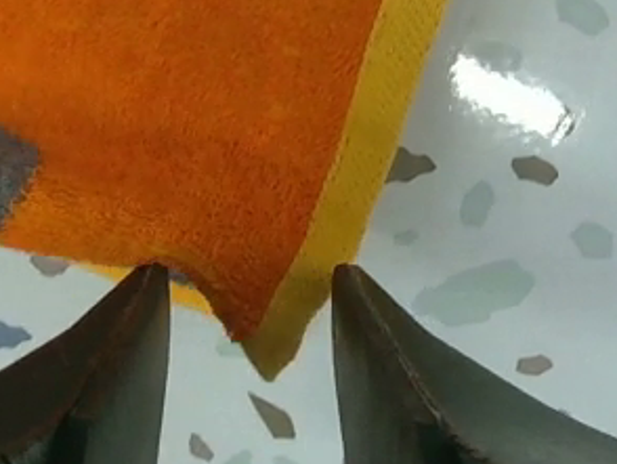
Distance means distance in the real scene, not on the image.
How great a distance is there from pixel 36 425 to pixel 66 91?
0.316 feet

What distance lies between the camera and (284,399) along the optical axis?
8.68 inches

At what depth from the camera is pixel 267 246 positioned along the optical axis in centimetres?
16.2

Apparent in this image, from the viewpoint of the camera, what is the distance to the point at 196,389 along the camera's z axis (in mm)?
221

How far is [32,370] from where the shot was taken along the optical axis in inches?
3.71

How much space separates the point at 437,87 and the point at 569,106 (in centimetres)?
2.7

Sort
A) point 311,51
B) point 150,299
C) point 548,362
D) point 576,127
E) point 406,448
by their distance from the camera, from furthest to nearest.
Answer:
point 548,362, point 576,127, point 311,51, point 150,299, point 406,448

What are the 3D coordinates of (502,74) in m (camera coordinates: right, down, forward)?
(0.039, -0.032, 0.170)

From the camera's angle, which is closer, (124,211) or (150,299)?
(150,299)

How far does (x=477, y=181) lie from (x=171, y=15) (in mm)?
76

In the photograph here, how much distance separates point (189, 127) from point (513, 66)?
0.067 metres

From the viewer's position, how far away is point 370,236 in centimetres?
19.3

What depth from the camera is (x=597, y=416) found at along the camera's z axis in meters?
0.215

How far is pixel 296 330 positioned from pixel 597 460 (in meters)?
0.103

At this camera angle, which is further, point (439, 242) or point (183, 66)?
point (439, 242)

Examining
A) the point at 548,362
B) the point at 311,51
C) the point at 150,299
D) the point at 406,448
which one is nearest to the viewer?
the point at 406,448

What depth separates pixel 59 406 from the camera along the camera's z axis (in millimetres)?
83

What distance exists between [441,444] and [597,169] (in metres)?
0.119

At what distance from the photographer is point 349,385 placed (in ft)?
0.435

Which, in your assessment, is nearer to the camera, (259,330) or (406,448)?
(406,448)

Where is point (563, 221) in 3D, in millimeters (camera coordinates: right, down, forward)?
(56, -3, 187)

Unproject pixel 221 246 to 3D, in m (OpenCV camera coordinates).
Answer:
(-0.017, 0.003, 0.162)

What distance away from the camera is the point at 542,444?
7.7cm
